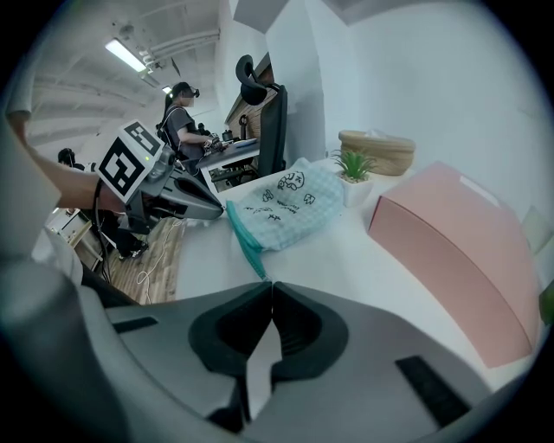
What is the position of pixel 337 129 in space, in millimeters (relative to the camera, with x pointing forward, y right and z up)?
(435, 241, 355)

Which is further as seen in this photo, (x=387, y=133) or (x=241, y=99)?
(x=241, y=99)

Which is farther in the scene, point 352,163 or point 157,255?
point 157,255

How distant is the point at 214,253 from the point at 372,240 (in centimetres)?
21.4

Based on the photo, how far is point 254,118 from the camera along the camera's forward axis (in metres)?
1.578

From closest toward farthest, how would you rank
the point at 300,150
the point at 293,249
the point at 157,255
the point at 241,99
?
1. the point at 293,249
2. the point at 300,150
3. the point at 157,255
4. the point at 241,99

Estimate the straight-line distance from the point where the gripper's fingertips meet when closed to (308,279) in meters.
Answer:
0.046

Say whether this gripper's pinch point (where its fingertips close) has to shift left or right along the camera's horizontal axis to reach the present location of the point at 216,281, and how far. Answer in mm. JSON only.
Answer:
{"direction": "left", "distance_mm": 65}

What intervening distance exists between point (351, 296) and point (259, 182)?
0.304 m

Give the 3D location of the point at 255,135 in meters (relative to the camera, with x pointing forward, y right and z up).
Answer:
(1.802, -0.320, 1.276)

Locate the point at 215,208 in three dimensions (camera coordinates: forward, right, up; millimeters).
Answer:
(202, -99, 15)

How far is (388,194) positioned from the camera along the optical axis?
0.117m

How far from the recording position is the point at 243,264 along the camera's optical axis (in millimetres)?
154

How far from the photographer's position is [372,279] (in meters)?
0.109

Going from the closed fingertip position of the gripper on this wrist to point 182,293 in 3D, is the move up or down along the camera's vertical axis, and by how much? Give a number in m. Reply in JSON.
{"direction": "down", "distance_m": 0.042}

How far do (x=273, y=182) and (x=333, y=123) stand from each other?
0.431m

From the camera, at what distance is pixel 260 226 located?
17.6 cm

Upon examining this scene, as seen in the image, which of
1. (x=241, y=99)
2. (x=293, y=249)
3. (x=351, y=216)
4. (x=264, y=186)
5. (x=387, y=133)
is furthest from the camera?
(x=241, y=99)

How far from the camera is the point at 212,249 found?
180 mm

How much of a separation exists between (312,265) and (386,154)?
0.314 m

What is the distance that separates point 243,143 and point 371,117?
1.070m

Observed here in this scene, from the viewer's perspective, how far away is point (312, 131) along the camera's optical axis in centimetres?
48.6

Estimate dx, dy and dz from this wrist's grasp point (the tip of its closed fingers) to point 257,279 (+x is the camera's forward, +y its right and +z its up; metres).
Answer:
(0.030, -0.014, -0.014)

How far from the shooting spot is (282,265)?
0.144 meters

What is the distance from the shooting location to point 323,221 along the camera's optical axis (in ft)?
0.574
